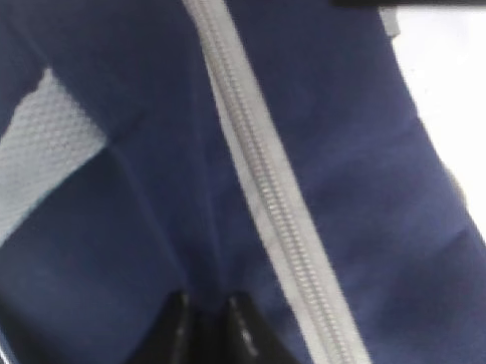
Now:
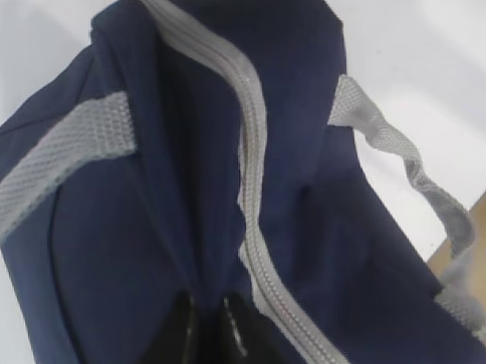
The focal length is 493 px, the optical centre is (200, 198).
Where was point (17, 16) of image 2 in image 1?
out of view
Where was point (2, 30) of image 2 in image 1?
out of view
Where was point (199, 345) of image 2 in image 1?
on the gripper
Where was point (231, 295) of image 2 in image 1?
on the gripper
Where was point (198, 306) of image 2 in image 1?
on the gripper
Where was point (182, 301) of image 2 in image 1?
on the gripper
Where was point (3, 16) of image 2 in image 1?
out of view
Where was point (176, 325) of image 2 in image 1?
on the gripper
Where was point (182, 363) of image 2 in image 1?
on the gripper
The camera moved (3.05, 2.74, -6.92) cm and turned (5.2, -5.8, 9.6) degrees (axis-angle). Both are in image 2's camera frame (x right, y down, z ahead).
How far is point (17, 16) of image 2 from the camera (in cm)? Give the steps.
In image 1: out of view, so can't triangulate
Depth ≈ 30.0 cm
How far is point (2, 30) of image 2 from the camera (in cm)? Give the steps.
In image 1: out of view, so can't triangulate
Depth ≈ 29.8 cm
